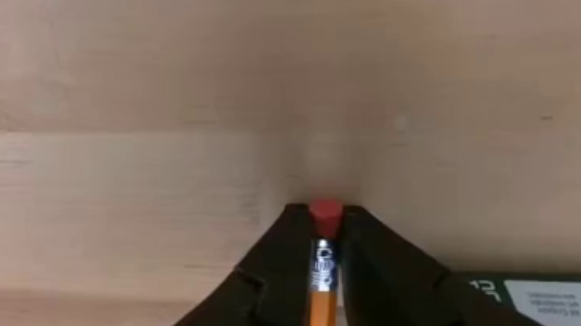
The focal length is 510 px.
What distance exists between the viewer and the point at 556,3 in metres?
0.086

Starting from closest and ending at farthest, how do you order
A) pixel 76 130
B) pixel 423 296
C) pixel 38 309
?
pixel 423 296, pixel 76 130, pixel 38 309

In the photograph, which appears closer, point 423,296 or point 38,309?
point 423,296

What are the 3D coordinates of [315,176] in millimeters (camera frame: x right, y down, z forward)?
(5, 3, 102)

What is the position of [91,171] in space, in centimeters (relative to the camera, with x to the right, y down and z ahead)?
(-3.9, 0.2, 10.0)

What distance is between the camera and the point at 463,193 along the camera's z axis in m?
0.104

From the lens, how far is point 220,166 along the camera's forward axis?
10.0 cm

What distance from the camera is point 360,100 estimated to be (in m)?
0.094

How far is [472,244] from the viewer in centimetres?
11.0

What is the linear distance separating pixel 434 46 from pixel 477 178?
0.029 meters

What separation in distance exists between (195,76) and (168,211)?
30 mm

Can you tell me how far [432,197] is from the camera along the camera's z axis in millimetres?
104

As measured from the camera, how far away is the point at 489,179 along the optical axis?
10.2 centimetres

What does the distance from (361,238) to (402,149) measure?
0.066ft

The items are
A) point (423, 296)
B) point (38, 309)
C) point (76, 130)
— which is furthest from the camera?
point (38, 309)

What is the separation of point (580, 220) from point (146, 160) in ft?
0.291

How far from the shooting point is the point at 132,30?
8.7cm

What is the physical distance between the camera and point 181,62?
0.090 m

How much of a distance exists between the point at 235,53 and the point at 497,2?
45mm

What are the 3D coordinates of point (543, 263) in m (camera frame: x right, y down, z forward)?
(0.055, 0.022, 0.112)

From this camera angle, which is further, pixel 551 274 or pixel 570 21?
pixel 551 274

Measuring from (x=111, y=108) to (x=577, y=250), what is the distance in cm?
9.9

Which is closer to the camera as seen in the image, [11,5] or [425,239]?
[11,5]
